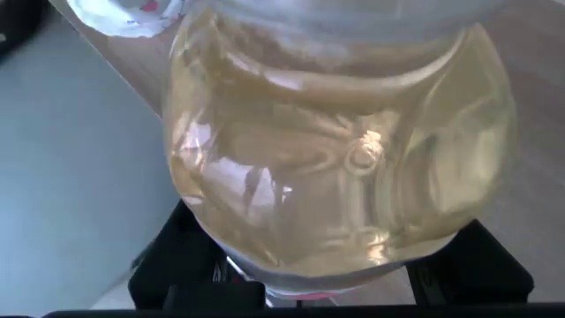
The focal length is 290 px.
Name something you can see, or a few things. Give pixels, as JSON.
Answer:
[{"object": "bottle", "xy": [339, 132]}]

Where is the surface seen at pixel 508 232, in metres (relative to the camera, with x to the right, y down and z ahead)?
(0.237, 0.077, 0.298)

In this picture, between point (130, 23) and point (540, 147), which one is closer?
point (540, 147)

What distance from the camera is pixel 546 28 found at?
1.260 ft

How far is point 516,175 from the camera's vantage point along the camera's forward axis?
1.041 ft

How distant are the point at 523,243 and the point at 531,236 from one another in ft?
0.036

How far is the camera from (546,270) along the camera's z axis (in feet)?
0.921

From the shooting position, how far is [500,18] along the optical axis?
1.322 ft

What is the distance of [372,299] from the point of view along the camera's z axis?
11.81 inches

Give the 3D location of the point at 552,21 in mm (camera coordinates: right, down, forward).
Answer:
(361, -183, 384)

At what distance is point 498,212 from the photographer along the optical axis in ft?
1.007

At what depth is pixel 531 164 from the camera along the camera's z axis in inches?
12.58

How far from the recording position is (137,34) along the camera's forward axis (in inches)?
17.72

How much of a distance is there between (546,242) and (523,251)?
24 millimetres

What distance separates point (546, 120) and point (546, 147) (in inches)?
1.43

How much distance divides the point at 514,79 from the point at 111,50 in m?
0.631
